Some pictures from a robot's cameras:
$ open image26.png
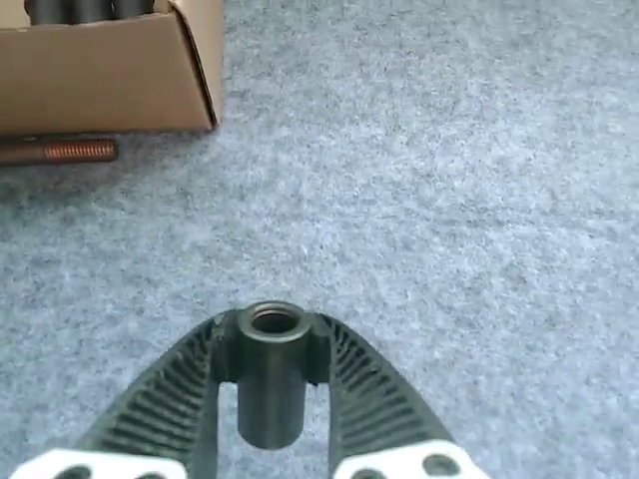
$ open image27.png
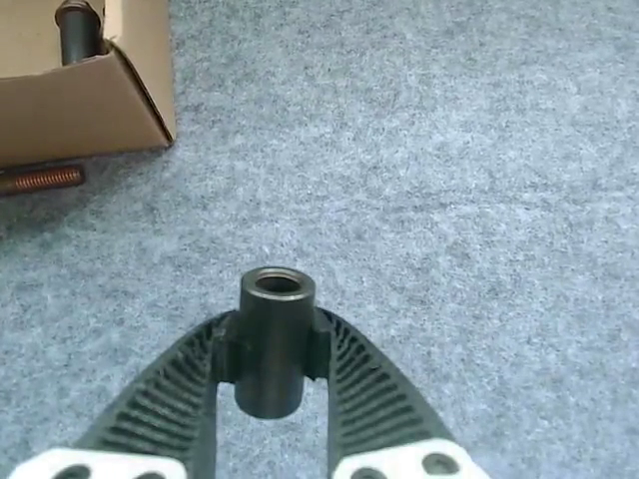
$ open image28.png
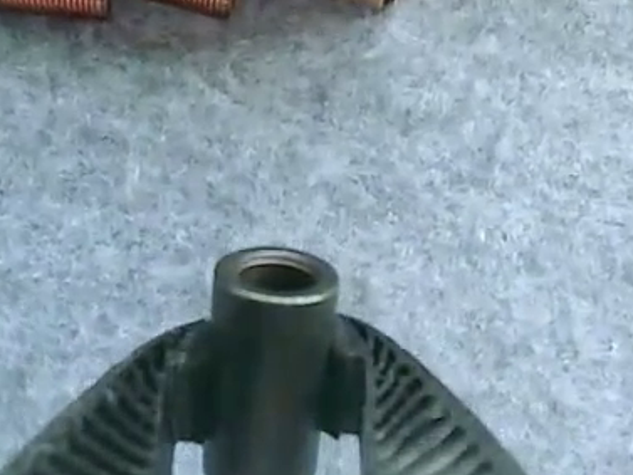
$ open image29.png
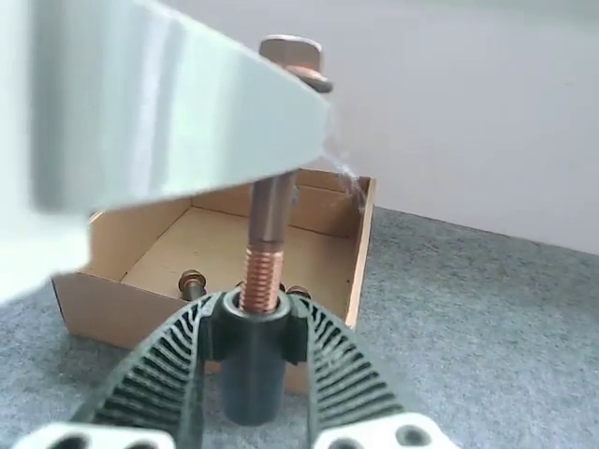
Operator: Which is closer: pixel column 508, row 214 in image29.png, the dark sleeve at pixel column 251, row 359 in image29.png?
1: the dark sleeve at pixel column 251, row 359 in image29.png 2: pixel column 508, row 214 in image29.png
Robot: 1
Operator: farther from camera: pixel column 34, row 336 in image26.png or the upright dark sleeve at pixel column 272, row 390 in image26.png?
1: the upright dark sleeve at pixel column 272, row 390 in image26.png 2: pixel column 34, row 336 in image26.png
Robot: 2
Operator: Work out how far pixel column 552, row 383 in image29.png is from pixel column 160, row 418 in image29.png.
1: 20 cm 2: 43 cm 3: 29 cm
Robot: 3
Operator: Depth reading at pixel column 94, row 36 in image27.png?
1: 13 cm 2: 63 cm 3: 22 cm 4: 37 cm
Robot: 3
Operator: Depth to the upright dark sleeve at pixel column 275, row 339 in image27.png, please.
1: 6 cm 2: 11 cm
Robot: 2
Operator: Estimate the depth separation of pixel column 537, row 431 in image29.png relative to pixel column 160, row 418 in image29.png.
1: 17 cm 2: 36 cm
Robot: 1
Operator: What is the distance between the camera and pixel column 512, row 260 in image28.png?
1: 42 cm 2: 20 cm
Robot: 2
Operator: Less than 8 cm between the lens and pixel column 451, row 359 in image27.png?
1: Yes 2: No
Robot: 2
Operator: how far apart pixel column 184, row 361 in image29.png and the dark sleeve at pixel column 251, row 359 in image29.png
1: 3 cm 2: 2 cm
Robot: 2
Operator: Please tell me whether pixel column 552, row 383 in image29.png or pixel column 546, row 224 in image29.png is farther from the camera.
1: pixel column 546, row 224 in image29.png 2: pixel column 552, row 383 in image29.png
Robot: 1
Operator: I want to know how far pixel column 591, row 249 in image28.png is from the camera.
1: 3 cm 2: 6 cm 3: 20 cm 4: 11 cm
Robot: 3
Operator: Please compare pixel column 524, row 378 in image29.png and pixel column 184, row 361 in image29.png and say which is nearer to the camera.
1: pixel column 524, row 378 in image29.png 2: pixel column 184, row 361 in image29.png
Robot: 2
